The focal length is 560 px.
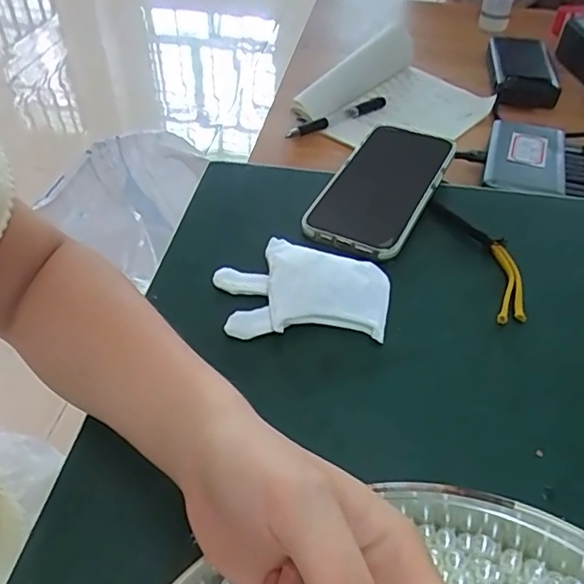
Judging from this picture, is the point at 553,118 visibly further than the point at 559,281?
Yes

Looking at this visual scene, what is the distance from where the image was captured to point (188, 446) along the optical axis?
0.225 meters

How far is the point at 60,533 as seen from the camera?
0.959 feet

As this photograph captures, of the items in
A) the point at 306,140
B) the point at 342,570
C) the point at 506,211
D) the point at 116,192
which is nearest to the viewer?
the point at 342,570

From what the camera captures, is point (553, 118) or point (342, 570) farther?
point (553, 118)

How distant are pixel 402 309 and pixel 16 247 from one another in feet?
0.835

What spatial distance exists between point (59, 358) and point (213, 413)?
0.140 m

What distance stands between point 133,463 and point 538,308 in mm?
297

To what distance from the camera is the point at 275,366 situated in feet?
1.189

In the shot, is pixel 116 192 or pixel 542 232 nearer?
pixel 542 232

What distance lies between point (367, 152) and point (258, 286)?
0.250 metres

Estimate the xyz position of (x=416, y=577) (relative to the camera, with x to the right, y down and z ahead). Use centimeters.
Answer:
(3.8, 8.7, 17.0)

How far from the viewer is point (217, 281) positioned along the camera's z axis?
404mm

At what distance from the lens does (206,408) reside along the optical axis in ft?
0.724

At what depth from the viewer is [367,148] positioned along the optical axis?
1.873ft

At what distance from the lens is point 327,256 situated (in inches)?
15.78

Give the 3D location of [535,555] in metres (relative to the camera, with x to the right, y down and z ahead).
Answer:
(0.118, 0.127, 0.267)

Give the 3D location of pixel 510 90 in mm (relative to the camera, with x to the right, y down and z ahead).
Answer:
(252, -232, 641)

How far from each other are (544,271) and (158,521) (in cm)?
32.3

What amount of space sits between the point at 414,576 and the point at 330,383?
0.629 ft

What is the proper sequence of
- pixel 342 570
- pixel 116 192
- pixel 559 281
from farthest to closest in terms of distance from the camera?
pixel 116 192
pixel 559 281
pixel 342 570

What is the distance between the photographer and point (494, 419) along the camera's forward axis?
13.01 inches

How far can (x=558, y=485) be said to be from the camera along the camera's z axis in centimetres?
30.4
